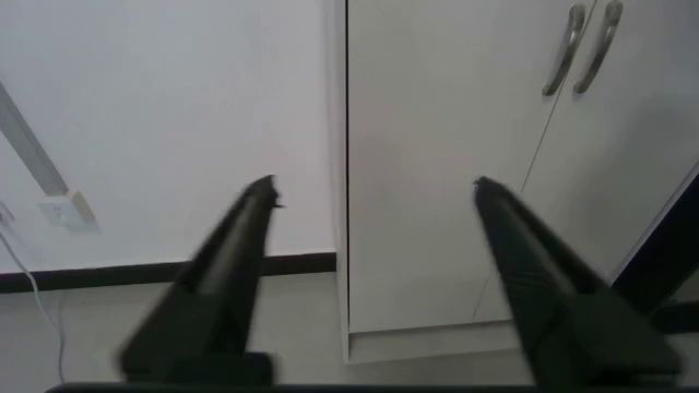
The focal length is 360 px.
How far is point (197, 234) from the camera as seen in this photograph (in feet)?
2.636

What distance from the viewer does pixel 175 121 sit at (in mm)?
644

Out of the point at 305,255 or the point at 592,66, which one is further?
the point at 305,255

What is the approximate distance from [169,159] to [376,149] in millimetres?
466

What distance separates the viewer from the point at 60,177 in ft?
2.233

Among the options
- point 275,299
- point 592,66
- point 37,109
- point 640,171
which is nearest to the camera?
point 592,66

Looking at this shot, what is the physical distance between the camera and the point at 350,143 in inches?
15.99

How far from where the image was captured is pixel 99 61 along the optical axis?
572 millimetres

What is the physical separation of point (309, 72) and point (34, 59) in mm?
435

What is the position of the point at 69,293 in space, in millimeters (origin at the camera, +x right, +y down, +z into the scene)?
(-674, 221, 850)

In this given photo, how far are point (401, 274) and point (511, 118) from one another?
287 millimetres

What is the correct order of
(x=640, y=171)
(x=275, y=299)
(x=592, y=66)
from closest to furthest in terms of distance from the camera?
(x=592, y=66) → (x=640, y=171) → (x=275, y=299)

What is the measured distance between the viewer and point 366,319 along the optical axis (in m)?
0.650

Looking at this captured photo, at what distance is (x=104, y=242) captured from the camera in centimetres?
79.0

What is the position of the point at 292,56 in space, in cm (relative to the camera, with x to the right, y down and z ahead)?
(-9.5, -24.4, 59.8)

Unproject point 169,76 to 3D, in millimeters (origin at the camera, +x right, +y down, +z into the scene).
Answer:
(-303, -211, 599)

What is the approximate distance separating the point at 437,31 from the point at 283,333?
0.695 meters

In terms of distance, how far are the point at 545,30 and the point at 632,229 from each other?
397mm

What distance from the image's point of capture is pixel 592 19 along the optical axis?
35.7 centimetres

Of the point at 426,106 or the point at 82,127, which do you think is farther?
the point at 82,127

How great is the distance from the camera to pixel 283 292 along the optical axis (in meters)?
0.877

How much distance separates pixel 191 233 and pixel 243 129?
0.292 meters

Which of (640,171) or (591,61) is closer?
(591,61)
